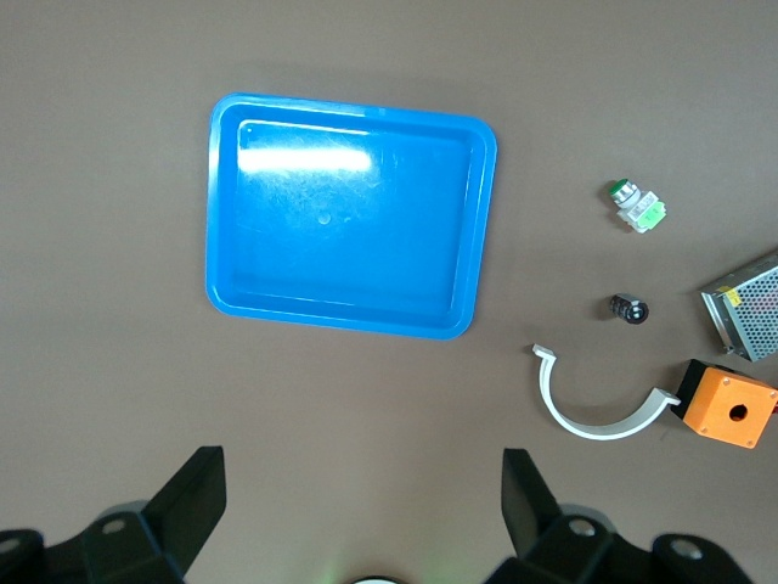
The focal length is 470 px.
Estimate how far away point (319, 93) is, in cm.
55.5
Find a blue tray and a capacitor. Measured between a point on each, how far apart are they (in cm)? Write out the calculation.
Blue tray: at (349, 209), depth: about 58.3 cm
Capacitor: at (630, 309), depth: about 55.0 cm
Difference across the image: about 35.4 cm
Depth difference = 58.3 - 55.0 = 3.3 cm
Total distance = sqrt(difference across the image^2 + depth difference^2) = sqrt(35.4^2 + 3.3^2) = 35.6 cm
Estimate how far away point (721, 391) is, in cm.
55.1
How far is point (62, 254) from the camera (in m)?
0.607
